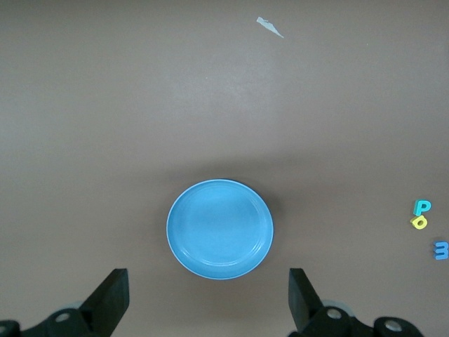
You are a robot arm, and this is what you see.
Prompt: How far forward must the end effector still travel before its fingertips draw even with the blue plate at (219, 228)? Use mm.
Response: 349 mm in the pointing direction.

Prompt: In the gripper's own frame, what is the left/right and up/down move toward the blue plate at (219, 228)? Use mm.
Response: Go 3 mm left and 77 mm down.

